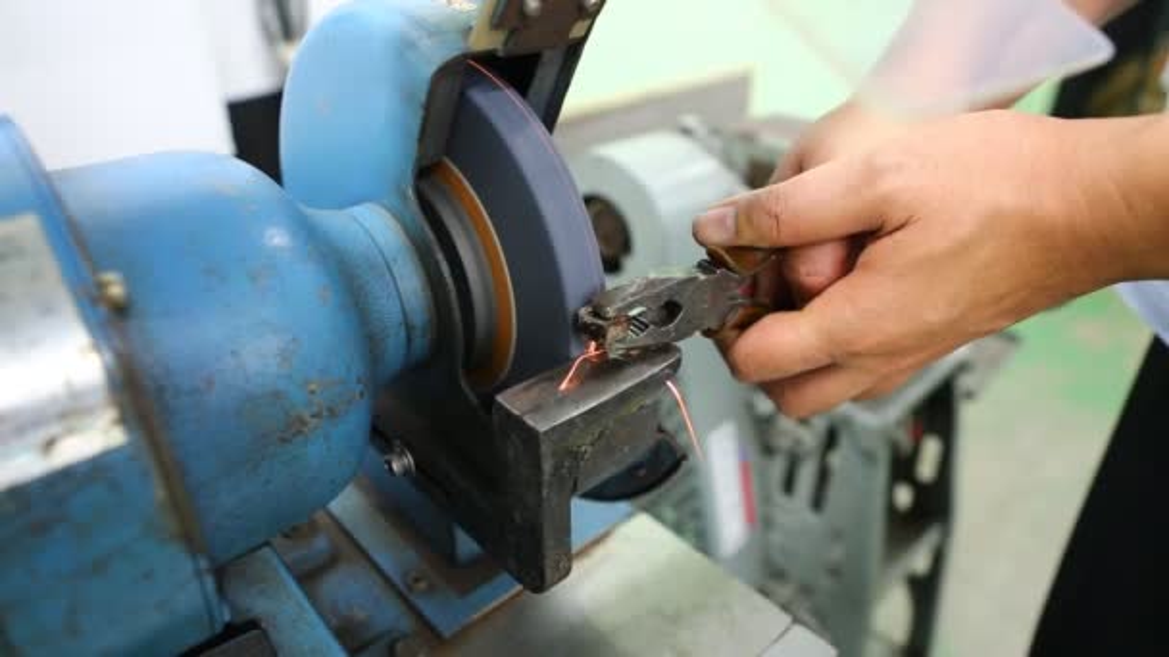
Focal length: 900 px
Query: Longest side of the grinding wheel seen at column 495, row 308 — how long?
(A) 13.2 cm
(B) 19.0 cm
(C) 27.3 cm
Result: (B)
